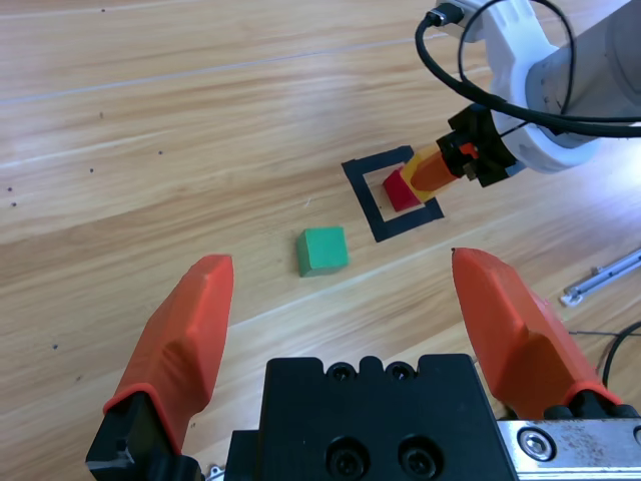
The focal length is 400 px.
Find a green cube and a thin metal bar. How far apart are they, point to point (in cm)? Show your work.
Green cube: pixel (323, 252), depth ≈ 38.3 cm
Thin metal bar: pixel (600, 279), depth ≈ 51.0 cm
Difference in the image plane ≈ 36.6 cm
Depth difference = 51.0 - 38.3 = 12.7 cm
Straight-line distance = √(difference in the image plane² + depth difference²) = √(36.6² + 12.7²) = 38.7 cm
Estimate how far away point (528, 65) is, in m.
0.29
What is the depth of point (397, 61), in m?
0.54
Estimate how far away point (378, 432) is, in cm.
6.7
